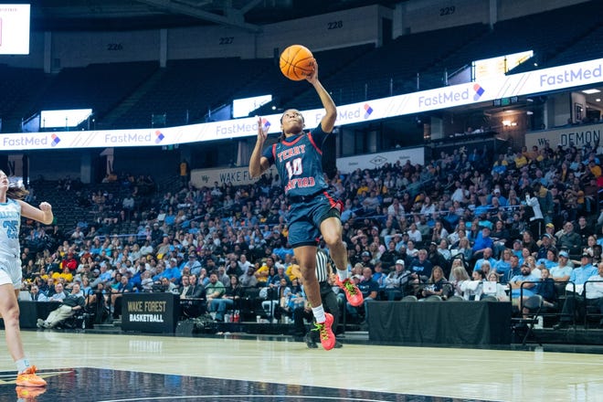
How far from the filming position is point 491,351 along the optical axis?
10703mm

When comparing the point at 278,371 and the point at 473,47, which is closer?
the point at 278,371

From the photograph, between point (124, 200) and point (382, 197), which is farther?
point (124, 200)

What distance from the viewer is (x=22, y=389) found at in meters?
5.79

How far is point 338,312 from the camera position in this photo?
12727 mm

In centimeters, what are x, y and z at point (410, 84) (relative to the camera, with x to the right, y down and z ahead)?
(367, -391, 2558)

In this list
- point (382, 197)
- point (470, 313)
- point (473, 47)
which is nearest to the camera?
point (470, 313)

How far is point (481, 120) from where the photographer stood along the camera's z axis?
29.2 m

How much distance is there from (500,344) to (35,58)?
117 ft

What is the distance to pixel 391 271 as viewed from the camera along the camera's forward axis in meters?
15.3

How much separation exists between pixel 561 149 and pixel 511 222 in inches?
170

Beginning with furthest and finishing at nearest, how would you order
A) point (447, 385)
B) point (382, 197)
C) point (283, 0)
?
point (283, 0) → point (382, 197) → point (447, 385)

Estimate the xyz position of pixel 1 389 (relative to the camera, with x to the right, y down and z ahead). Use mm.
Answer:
(-2327, 1463, 5902)

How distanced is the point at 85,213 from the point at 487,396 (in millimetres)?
30634

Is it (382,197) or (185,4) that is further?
(185,4)

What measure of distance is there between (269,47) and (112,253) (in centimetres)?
1687

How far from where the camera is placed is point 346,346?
11.7 metres

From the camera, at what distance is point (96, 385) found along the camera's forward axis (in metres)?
6.13

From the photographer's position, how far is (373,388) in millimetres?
5891

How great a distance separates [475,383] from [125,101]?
33.5m

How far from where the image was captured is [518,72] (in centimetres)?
2277

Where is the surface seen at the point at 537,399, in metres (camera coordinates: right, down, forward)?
(1.64, 1.38, 5.28)

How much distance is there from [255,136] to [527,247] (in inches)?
715
